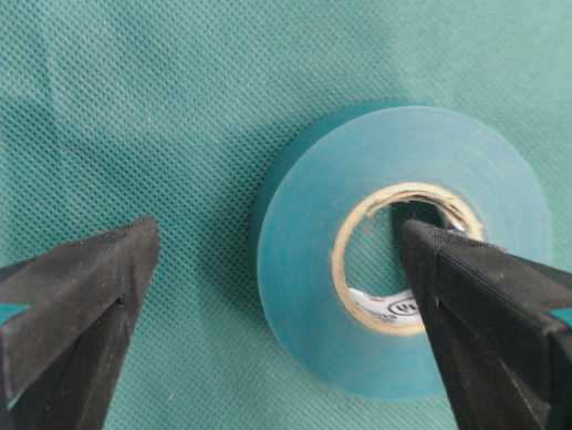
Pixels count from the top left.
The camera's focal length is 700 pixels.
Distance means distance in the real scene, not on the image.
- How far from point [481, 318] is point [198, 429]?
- Point [481, 318] lies at a distance from point [198, 429] of about 9.2 centimeters.
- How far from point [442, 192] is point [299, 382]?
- Point [442, 192] lies at a distance from point [299, 382] of about 6.4 centimeters.
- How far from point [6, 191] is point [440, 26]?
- Point [6, 191] lies at a distance from point [440, 26] of about 11.1 centimeters.
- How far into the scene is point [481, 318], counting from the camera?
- The distance from the camera to point [481, 318] is 12.3 centimeters.
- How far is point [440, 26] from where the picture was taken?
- The range from the camera to point [440, 26] is 17.3 centimeters.
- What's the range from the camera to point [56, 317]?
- The distance between the lens and point [56, 317] is 10.5 centimeters.
